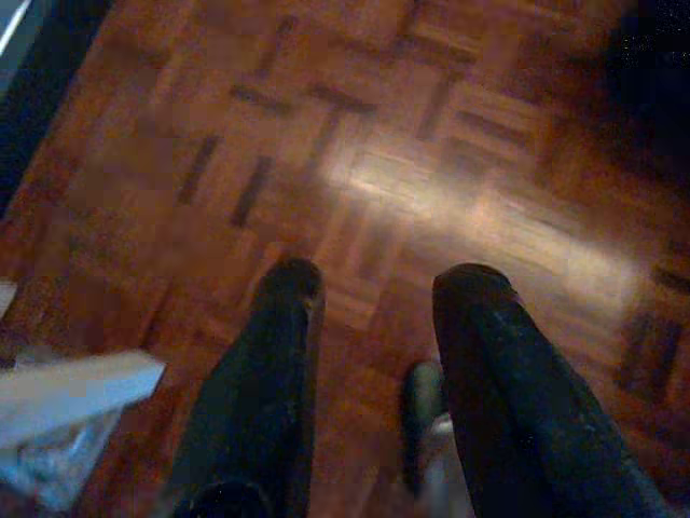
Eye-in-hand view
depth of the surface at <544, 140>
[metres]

0.660 m

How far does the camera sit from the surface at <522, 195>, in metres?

0.650 m

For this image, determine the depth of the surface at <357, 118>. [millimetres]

685 mm

